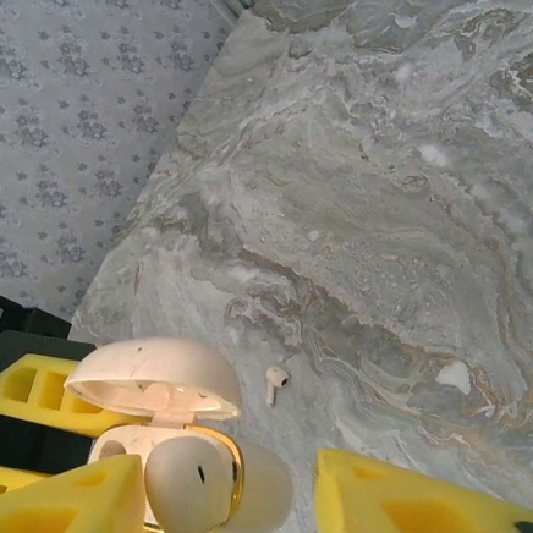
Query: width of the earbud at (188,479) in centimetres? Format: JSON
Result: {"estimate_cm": 1.7}
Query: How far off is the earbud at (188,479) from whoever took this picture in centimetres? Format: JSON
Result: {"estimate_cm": 9.4}
